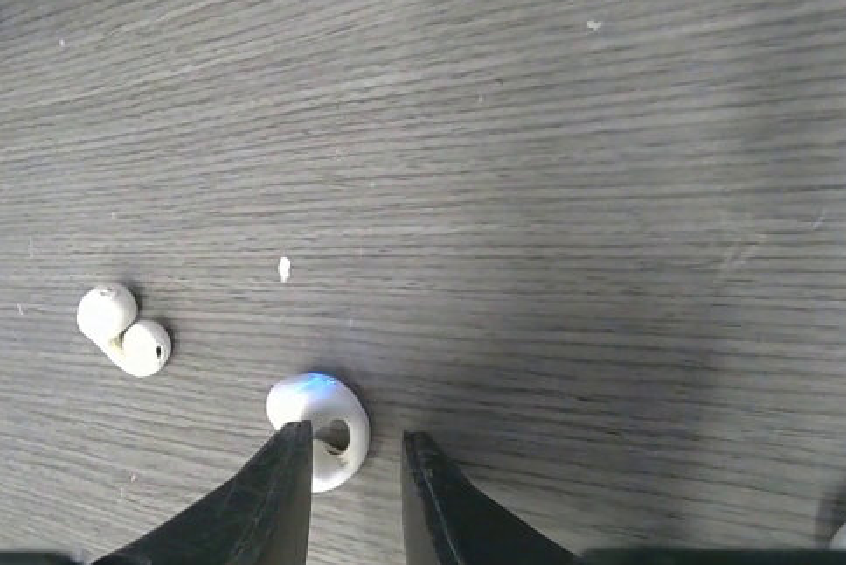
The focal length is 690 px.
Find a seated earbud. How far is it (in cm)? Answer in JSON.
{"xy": [137, 343], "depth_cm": 18.1}
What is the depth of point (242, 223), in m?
0.17
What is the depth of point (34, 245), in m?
0.21
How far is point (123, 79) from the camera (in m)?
0.18
